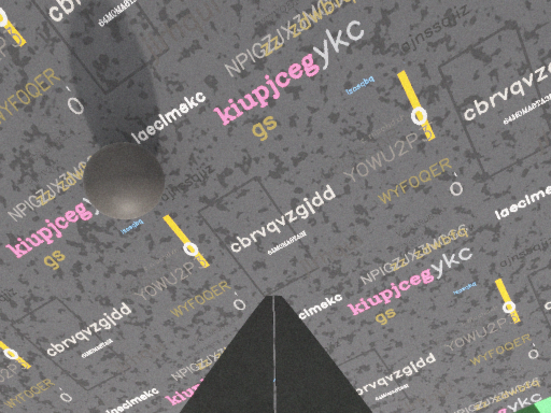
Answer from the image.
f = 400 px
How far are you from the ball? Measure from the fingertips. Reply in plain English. 10.1 centimeters in a straight line.
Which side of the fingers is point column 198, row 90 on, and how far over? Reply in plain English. For point column 198, row 90: 4.1 centimeters left.
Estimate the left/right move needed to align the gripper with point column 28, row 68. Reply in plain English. Estimate: 13.2 centimeters left.
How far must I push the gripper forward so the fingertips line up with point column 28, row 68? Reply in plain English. Looks like 9.9 centimeters.
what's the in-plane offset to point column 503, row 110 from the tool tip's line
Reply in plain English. That's 13.5 centimeters right and 5.9 centimeters up.
